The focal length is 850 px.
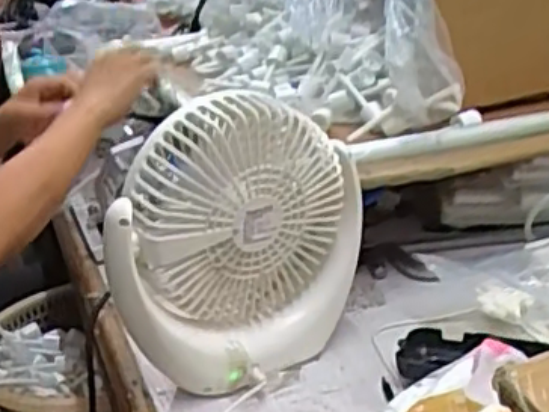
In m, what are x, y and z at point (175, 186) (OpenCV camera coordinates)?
(-0.067, -0.013, 0.575)

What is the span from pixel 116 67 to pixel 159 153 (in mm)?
336

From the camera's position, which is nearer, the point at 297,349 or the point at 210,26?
the point at 297,349

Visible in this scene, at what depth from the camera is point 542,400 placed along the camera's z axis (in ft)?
1.211

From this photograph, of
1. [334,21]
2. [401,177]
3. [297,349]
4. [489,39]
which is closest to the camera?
[297,349]

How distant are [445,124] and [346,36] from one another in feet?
0.539

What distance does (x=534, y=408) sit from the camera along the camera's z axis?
366 millimetres

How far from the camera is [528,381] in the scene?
14.91 inches

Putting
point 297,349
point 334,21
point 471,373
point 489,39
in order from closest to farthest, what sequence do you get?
point 471,373, point 297,349, point 489,39, point 334,21

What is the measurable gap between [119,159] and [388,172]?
0.303 meters

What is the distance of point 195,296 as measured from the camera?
61.9cm

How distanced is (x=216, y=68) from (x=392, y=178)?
402 mm

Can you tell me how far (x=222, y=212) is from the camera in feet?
1.935

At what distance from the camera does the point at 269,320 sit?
658 millimetres

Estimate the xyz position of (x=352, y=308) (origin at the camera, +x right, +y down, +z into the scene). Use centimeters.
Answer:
(6.7, 8.9, 74.2)

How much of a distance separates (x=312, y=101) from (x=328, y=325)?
0.947ft

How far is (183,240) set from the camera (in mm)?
582

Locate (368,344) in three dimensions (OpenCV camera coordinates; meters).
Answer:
(0.077, 0.114, 0.697)

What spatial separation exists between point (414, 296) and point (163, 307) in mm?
263

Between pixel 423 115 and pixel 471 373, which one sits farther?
pixel 423 115

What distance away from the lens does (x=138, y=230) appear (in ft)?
1.903

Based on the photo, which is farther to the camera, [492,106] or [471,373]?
[492,106]

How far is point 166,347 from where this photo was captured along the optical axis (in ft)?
1.997
